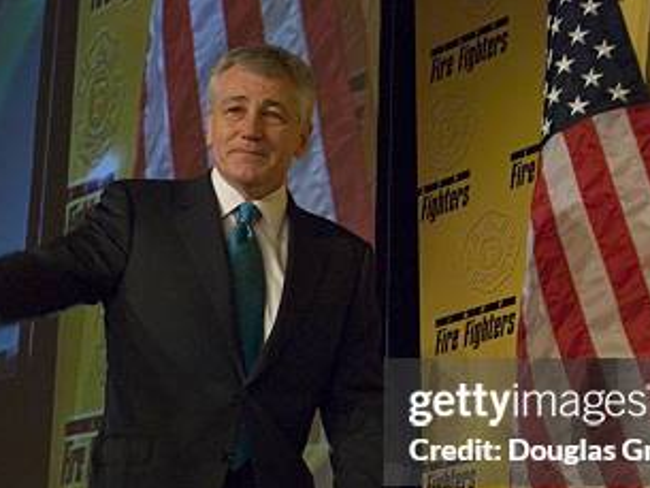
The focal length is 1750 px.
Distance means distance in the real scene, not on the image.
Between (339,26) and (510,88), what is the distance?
0.42m

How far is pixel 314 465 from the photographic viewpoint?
3875 mm

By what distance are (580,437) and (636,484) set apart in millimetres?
139

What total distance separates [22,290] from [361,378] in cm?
48

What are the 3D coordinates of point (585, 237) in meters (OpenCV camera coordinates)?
(0.51, -0.01, 3.44)

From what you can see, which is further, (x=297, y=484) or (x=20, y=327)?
(x=20, y=327)

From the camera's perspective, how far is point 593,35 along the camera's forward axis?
11.6 feet

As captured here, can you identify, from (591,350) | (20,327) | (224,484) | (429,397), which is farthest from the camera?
(20,327)

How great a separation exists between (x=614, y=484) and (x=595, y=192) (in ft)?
1.88

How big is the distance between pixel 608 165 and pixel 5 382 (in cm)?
214

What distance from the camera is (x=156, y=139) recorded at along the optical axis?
4467 mm

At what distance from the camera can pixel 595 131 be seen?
11.3 ft

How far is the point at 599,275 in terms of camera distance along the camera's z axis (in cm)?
341

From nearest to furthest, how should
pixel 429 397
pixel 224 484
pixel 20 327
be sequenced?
pixel 224 484 < pixel 429 397 < pixel 20 327

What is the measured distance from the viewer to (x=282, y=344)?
7.28 ft

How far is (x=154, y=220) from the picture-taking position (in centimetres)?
227

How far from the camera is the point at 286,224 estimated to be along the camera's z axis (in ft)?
7.65

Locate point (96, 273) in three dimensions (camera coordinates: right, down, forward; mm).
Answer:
(-288, 38, 2208)

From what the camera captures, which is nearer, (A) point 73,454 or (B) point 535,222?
(B) point 535,222

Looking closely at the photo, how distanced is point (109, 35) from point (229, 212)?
272 centimetres

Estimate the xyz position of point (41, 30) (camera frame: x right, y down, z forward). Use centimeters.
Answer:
(-85, -64, 522)

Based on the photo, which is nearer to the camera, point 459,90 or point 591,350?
point 591,350

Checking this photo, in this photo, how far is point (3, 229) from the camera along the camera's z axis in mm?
5114
